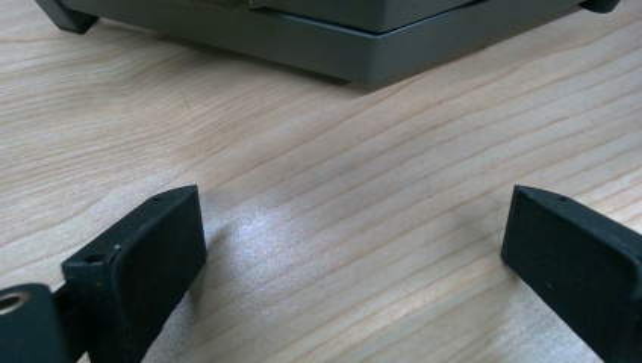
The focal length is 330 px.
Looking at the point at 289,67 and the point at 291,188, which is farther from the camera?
the point at 289,67

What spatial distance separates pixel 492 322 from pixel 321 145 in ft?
0.24

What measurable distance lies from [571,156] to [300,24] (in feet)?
0.34

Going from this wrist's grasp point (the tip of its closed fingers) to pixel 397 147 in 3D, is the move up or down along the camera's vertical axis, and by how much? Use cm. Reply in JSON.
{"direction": "up", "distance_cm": 1.9}

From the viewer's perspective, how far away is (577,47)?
13.8 cm

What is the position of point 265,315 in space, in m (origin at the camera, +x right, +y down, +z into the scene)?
(-0.015, 0.037, 0.090)

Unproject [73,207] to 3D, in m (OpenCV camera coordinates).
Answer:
(-0.080, 0.008, 0.105)

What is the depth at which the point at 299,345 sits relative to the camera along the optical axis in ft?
0.29

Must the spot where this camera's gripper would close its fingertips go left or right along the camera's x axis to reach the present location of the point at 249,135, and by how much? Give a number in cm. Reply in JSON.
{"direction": "left", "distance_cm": 3.5}

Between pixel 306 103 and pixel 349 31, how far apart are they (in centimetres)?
3.3

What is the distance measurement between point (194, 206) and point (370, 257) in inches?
2.03

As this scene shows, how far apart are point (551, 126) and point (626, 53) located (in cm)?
5.6

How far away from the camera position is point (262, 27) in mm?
106

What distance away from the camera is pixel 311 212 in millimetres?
104

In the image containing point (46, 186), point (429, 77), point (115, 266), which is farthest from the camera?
point (429, 77)

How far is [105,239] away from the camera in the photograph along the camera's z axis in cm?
6.2

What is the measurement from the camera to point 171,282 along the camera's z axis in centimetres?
7.2

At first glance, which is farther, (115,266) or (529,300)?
(529,300)

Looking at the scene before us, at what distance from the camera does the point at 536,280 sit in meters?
0.08

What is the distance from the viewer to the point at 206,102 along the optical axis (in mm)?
124

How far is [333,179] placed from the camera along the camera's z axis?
110 mm

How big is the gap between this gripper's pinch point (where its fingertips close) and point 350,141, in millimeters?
22

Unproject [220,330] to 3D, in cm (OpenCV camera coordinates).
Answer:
(-2.7, 4.0, 8.9)

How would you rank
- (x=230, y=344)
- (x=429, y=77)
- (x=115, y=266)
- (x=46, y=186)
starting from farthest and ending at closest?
1. (x=429, y=77)
2. (x=46, y=186)
3. (x=230, y=344)
4. (x=115, y=266)

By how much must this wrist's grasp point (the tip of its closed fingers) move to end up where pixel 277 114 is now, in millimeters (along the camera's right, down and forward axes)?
(-26, -32, 8)

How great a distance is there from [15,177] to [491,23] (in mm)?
173
